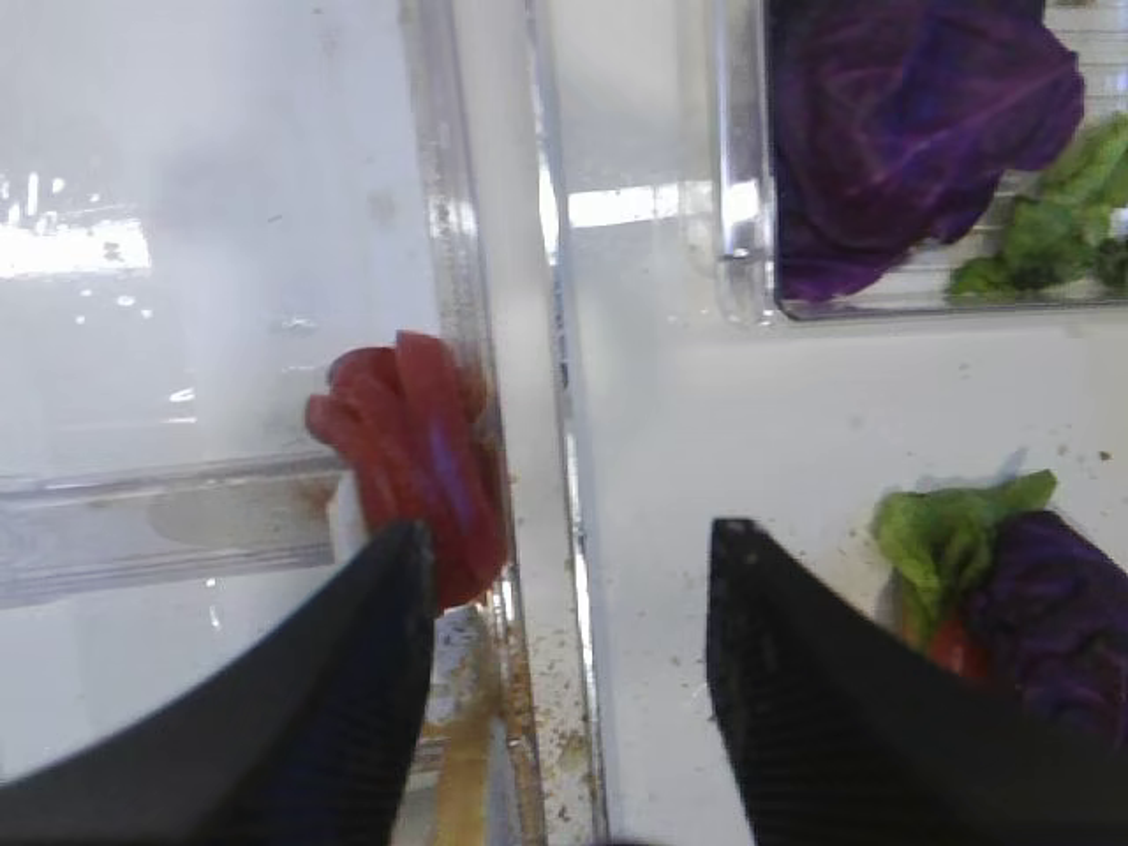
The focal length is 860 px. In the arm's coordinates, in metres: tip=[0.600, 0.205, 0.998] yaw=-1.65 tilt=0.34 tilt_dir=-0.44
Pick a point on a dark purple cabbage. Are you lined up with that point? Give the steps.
Dark purple cabbage: pixel (1047, 615)
Where the gripper would land: (505, 443)
Gap right in the image ≈ 0.160 m
Gap up in the image ≈ -0.050 m
Image right, in the arm's axes = (cos(yaw), sin(yaw)) = (cos(-1.65), sin(-1.65)) = (-0.079, -0.997)
Image up, in the arm's axes = (-sin(yaw), cos(yaw)) = (0.997, -0.079)
Move = gap right × image right + gap up × image up = 0.160 × (-0.079, -0.997) + (-0.050) × (0.997, -0.079) = (-0.062, -0.156) m
New position = tip + move = (0.600, 0.205) + (-0.062, -0.156) = (0.538, 0.049) m
Distance to move = √((-0.062)² + (-0.156)²) = 0.168 m
Lined up (within 0.02 m)? 0.168 ≥ 0.02, so no
